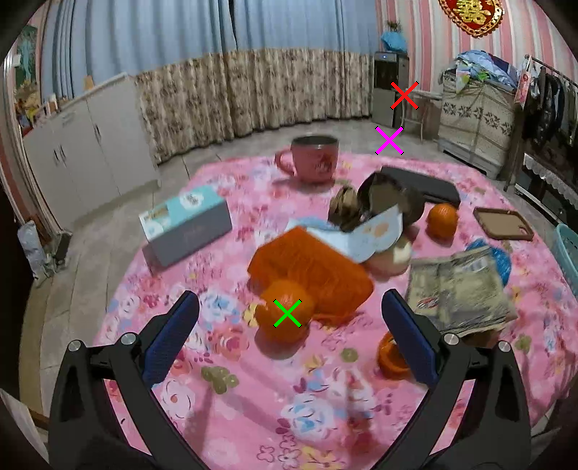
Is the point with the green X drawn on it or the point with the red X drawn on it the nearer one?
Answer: the point with the green X drawn on it
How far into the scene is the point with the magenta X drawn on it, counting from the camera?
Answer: 1.99 m
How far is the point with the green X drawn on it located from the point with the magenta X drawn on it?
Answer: 2.32 m
